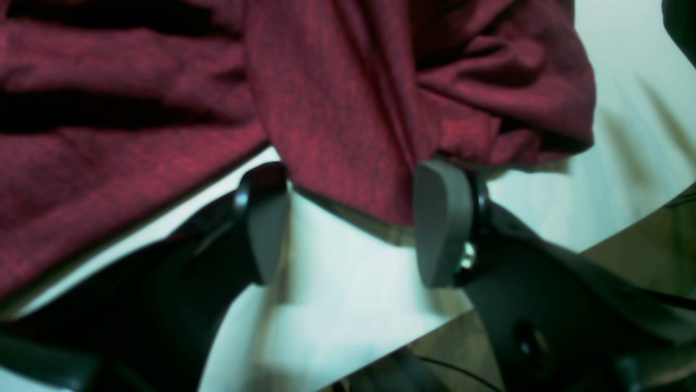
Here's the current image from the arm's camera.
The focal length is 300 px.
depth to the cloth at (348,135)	0.116 m
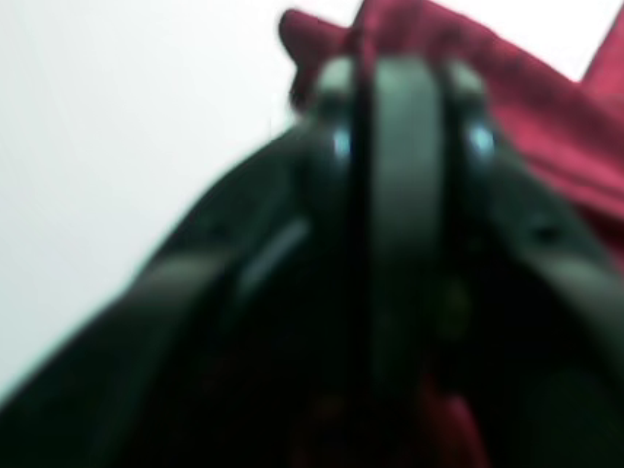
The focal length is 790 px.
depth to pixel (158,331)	0.073 m
